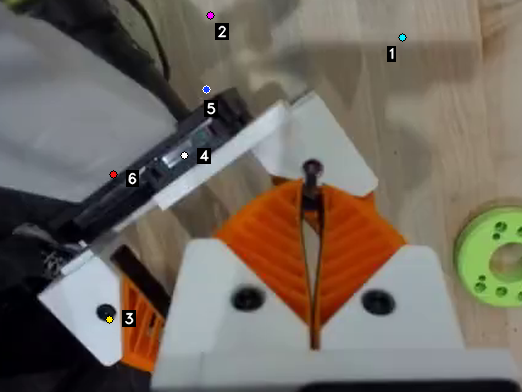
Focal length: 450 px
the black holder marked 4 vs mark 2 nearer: black holder marked 4
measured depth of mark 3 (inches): 9.4
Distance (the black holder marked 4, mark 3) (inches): 4.0
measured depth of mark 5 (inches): 15.0
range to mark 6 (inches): 7.8
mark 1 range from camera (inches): 13.5
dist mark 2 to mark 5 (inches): 2.3
